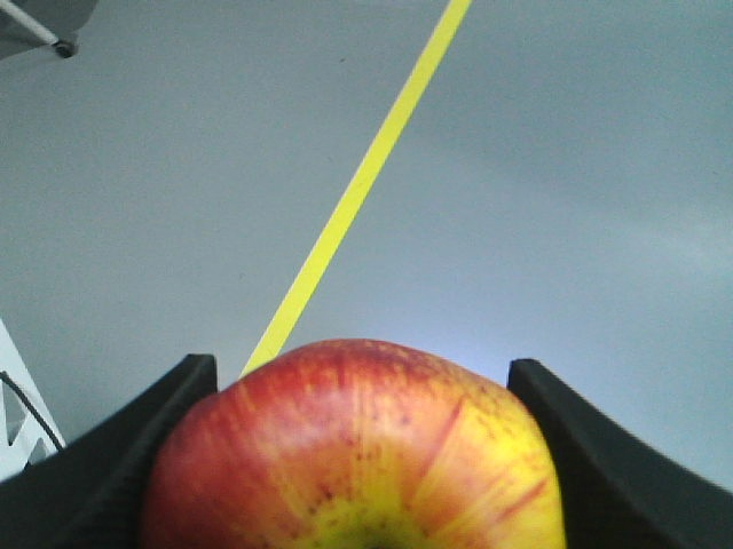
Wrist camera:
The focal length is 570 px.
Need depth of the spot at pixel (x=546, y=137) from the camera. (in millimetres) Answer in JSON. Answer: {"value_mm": 1258}
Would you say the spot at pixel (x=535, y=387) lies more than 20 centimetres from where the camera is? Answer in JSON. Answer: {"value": false}
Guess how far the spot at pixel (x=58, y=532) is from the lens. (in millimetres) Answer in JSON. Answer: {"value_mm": 65}
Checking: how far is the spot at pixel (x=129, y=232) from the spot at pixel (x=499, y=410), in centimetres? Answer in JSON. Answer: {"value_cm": 153.0}
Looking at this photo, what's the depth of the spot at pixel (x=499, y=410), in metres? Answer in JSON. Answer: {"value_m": 0.099}
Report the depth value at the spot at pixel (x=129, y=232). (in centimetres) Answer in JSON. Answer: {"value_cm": 148.9}
